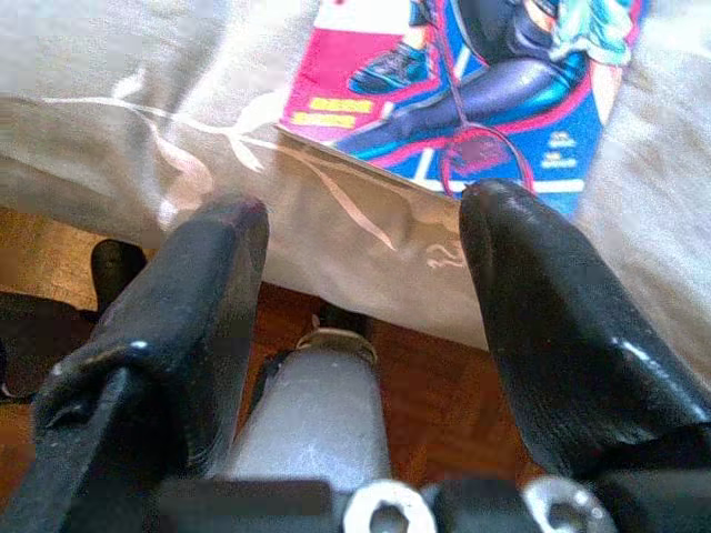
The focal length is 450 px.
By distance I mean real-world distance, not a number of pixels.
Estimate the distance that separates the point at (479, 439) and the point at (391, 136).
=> Roughly 25.4 in.
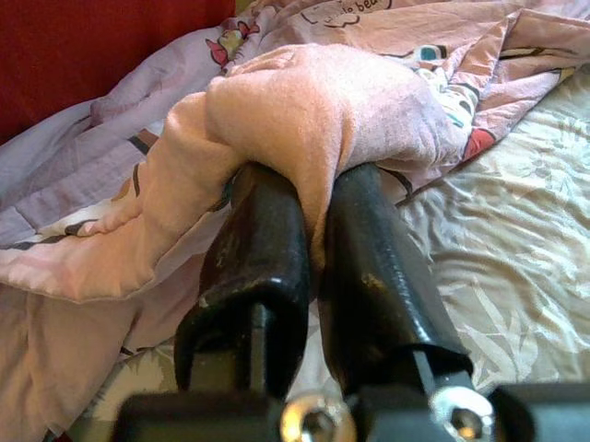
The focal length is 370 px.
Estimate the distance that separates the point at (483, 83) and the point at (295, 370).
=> Roughly 21.1 in.
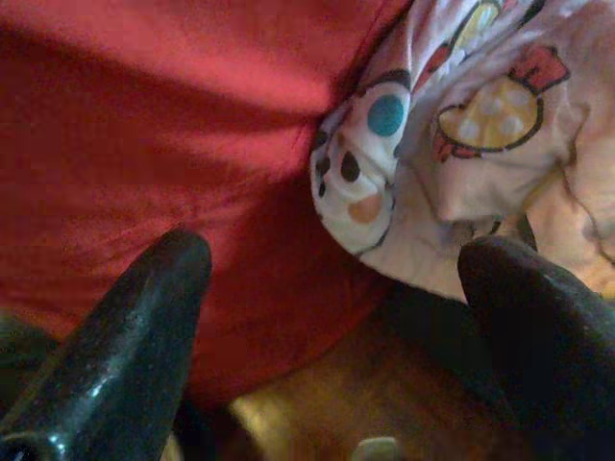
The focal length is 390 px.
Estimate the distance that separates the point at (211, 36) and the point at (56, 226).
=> Roughly 4.1 in.
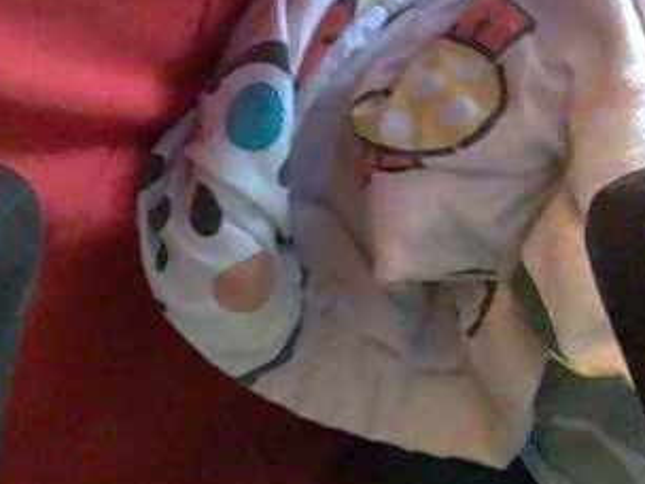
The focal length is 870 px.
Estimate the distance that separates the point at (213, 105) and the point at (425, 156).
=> Roughly 3.5 in.
